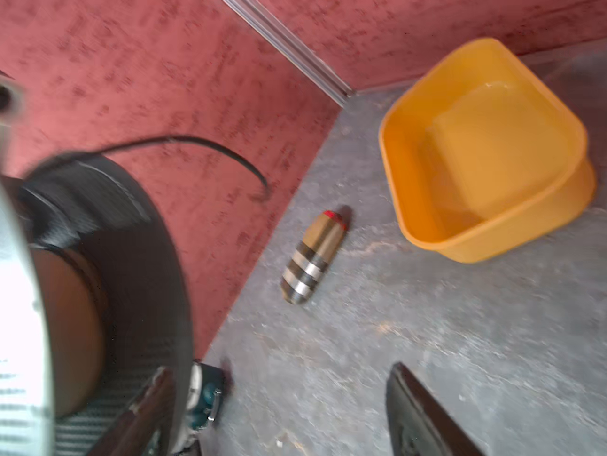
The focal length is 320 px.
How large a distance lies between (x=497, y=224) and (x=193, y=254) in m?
0.624

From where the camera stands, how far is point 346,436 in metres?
0.379

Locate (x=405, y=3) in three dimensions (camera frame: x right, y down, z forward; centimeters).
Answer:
(14.4, -30.0, 44.5)

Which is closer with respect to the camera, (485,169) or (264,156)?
(485,169)

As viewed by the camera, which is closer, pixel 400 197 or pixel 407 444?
pixel 407 444

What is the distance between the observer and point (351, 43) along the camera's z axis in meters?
0.600

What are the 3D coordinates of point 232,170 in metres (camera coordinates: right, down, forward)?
(-0.170, -0.129, 0.726)

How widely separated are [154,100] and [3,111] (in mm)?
445

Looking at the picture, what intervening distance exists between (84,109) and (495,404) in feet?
2.424

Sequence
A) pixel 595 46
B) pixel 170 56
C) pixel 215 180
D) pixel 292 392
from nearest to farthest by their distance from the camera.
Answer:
pixel 595 46, pixel 292 392, pixel 170 56, pixel 215 180

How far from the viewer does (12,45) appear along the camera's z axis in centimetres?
50.0

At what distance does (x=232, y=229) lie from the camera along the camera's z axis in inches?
29.98

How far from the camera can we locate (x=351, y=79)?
0.739 meters

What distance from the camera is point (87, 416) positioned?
162 millimetres

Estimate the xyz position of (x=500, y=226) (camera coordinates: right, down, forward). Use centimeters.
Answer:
(16.4, -0.2, 28.4)

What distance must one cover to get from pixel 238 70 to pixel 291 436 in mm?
646

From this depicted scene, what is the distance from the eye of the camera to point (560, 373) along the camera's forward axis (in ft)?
0.869

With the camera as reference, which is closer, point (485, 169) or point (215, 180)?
point (485, 169)

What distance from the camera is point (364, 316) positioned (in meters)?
0.430

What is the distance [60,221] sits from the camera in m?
0.183

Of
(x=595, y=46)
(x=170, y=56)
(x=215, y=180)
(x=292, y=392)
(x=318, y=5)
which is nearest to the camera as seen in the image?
(x=595, y=46)

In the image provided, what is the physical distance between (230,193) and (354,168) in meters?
0.304

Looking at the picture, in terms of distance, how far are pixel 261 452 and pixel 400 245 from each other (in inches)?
13.32
